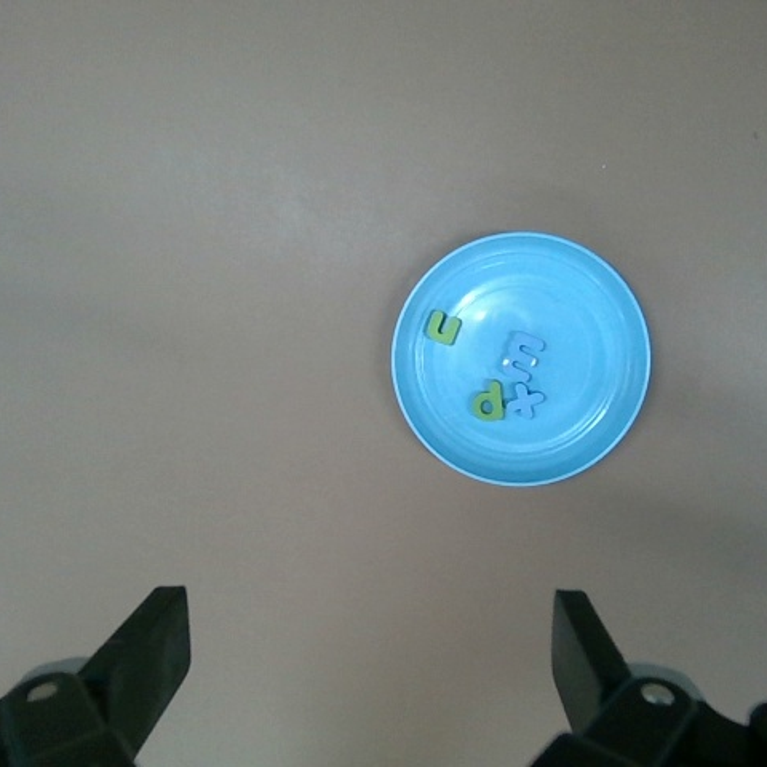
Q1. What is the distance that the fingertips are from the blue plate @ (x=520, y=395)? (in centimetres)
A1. roughly 35.6 cm

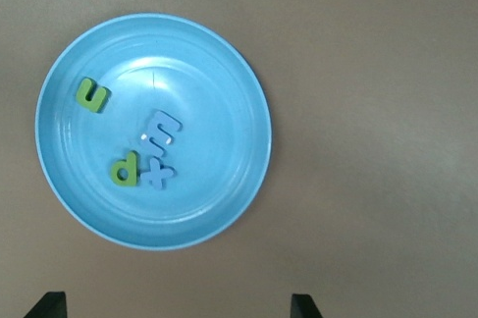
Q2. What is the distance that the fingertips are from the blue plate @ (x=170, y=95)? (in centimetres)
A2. roughly 21.0 cm

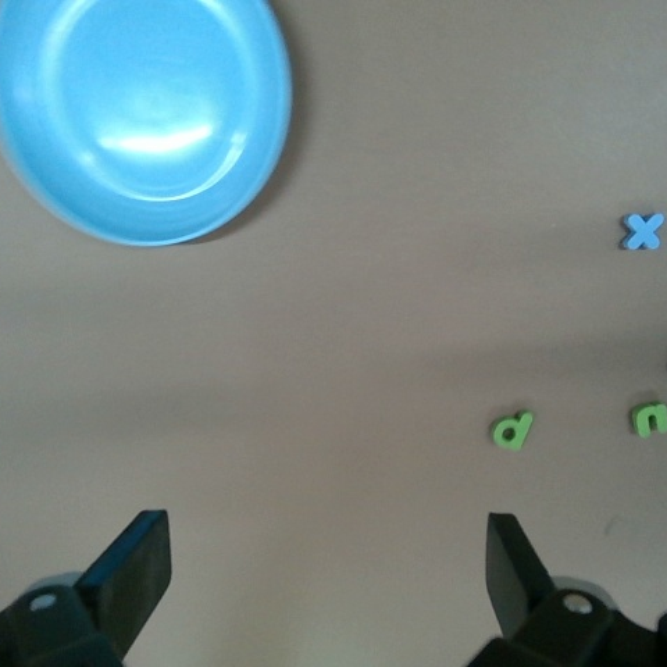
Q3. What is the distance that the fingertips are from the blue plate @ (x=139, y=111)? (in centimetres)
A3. roughly 32.8 cm

